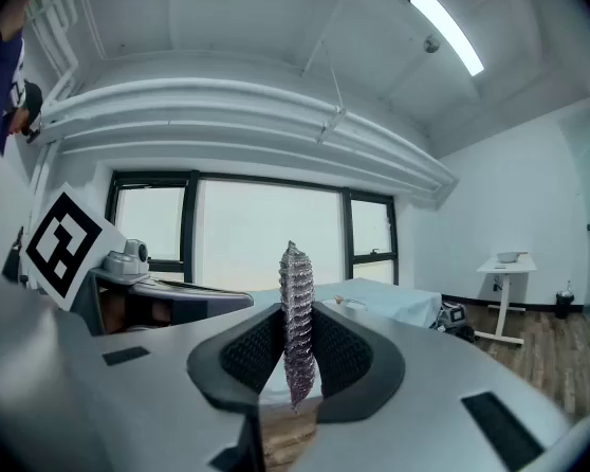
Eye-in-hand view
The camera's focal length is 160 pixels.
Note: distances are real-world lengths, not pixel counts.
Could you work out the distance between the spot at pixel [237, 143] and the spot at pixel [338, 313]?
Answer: 1515 millimetres
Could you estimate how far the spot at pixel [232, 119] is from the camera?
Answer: 963 millimetres
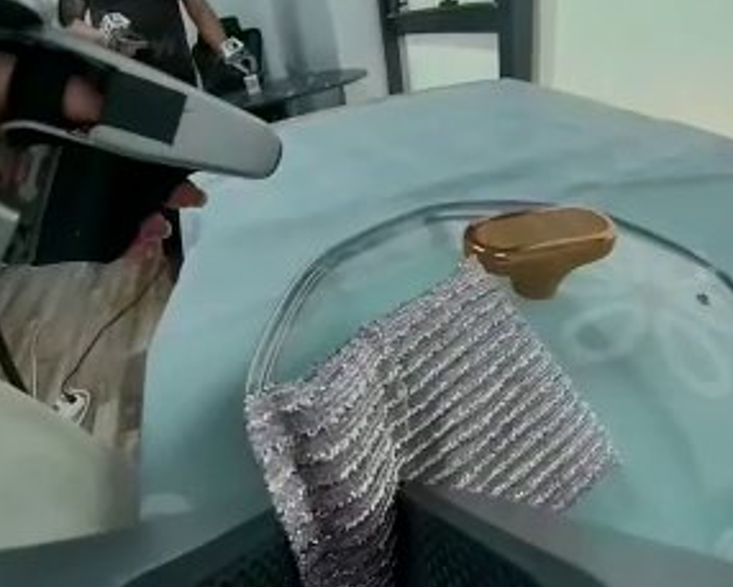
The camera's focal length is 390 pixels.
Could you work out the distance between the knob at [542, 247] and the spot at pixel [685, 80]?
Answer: 1017 millimetres
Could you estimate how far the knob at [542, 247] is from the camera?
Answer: 157 millimetres
